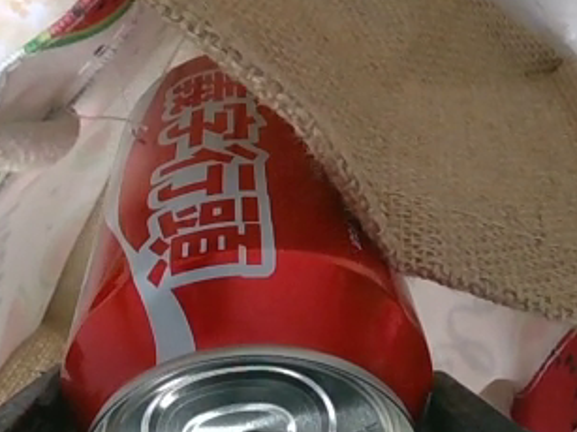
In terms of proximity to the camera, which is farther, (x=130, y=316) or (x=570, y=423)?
(x=570, y=423)

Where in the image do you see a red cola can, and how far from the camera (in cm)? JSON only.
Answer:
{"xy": [239, 284], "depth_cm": 10.6}

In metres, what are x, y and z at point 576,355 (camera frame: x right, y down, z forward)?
(0.056, 0.027, 0.142)

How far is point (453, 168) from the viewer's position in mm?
166

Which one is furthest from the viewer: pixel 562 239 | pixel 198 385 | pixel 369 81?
pixel 369 81

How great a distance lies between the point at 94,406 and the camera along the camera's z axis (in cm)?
10.9

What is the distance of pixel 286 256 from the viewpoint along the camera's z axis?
110 millimetres

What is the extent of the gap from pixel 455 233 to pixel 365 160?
0.078 ft

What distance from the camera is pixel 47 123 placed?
14.0 centimetres

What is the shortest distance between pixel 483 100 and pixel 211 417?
14.1 cm

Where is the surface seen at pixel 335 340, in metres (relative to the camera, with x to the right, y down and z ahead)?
(0.007, 0.018, 0.105)

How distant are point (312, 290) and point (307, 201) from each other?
0.02m

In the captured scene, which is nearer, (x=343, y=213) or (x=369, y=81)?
(x=343, y=213)

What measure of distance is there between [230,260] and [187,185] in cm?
2.4

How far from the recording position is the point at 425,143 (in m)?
0.17

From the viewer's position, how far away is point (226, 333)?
10.2 cm

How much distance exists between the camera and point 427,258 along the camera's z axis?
130 mm

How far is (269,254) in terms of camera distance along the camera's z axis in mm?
110
